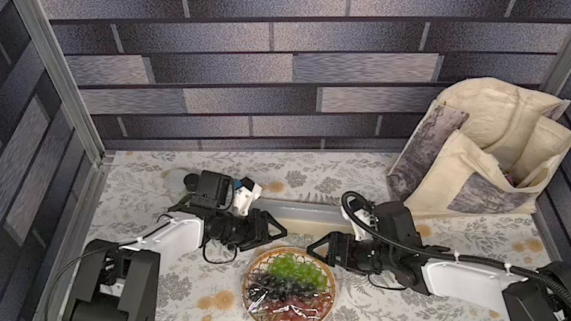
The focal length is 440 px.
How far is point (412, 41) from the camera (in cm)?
102.6
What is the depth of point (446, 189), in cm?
98.5
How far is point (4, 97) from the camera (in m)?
0.868
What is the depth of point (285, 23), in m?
0.992
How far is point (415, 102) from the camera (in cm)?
115.2
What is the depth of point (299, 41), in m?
1.019
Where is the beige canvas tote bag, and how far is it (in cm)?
(484, 147), 109.1 cm
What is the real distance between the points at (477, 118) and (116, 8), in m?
0.865
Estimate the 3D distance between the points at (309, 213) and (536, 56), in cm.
66.6
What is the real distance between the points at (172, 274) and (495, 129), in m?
0.832
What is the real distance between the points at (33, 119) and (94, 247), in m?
0.582
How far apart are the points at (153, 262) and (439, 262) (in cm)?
42.0
